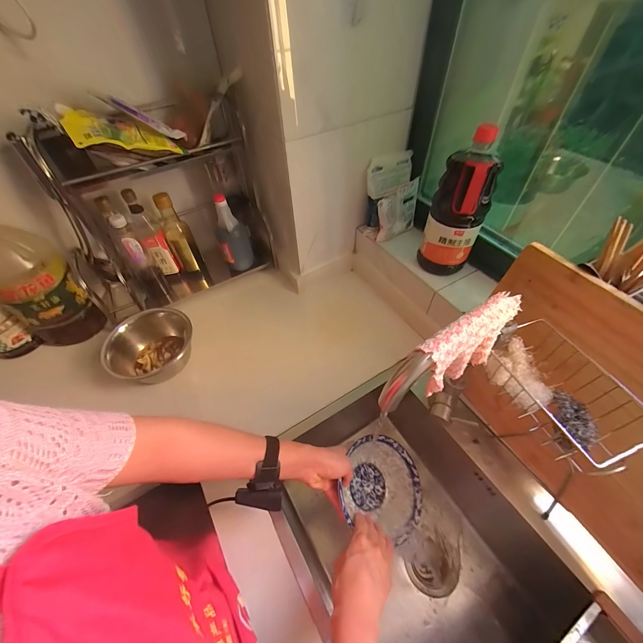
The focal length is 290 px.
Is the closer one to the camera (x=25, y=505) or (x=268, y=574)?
(x=25, y=505)

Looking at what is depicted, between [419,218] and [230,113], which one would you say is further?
[419,218]

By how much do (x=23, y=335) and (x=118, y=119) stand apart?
56.3 centimetres

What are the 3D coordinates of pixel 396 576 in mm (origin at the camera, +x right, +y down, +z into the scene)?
(164, 558, 642)

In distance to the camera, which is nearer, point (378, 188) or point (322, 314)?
point (378, 188)

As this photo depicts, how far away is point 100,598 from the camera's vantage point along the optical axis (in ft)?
0.650

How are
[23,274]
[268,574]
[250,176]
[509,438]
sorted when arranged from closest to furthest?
[268,574]
[509,438]
[23,274]
[250,176]

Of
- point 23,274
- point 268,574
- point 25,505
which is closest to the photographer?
point 25,505

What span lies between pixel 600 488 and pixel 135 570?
0.586m

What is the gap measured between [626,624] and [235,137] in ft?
3.638

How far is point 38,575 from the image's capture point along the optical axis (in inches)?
6.93

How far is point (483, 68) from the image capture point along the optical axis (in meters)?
0.754

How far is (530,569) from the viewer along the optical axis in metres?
0.627

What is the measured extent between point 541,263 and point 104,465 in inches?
23.25

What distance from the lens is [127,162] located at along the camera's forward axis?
60.4 cm

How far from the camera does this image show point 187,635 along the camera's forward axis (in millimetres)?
252

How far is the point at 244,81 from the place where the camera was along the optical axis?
0.573 m

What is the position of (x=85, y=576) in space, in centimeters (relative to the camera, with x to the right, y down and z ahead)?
(-16.0, 17.3, 19.9)

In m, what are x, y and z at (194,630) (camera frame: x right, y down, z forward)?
(-0.113, 0.274, 0.261)

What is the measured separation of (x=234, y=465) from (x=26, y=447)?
231 mm

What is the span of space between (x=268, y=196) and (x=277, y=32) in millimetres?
802

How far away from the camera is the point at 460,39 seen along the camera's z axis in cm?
65.9

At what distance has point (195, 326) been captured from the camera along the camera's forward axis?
0.835m
